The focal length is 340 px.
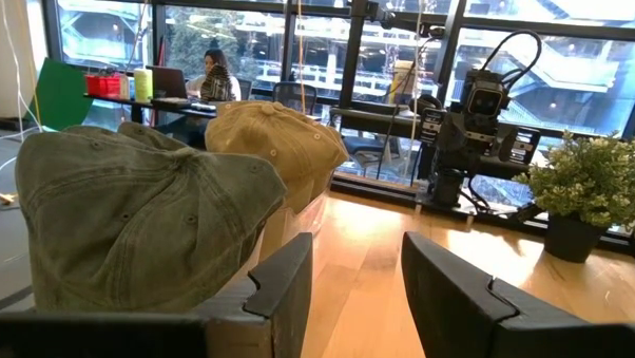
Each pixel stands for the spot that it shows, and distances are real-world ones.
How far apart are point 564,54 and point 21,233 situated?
13.785 feet

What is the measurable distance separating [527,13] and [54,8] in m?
4.827

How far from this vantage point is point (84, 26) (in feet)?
12.545

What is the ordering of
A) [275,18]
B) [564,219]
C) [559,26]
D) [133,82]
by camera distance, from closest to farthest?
[564,219], [133,82], [559,26], [275,18]

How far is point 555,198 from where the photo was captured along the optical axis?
0.539 metres

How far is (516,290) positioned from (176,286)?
217 millimetres

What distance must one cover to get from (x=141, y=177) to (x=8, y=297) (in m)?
1.845

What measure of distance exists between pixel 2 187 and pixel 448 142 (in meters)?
3.322

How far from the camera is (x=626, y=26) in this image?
2750 millimetres

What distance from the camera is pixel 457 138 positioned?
0.546 metres

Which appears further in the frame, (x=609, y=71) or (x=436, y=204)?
(x=609, y=71)

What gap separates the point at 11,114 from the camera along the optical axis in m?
3.783

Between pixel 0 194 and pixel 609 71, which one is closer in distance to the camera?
pixel 0 194

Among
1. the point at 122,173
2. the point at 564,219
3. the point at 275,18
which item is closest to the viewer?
the point at 122,173

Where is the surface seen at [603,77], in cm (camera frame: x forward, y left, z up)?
(286.6, -241.6, 85.4)

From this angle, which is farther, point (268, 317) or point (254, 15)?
point (254, 15)

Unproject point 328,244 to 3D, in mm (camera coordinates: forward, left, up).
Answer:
(547, -18, -105)

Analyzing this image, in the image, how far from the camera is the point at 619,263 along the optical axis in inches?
24.15

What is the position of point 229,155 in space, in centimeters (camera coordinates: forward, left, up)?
(27.1, 7.0, 1.8)

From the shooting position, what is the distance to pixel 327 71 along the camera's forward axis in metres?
3.476

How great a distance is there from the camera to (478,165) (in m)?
0.680

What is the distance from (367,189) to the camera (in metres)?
0.799

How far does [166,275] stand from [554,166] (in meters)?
0.601
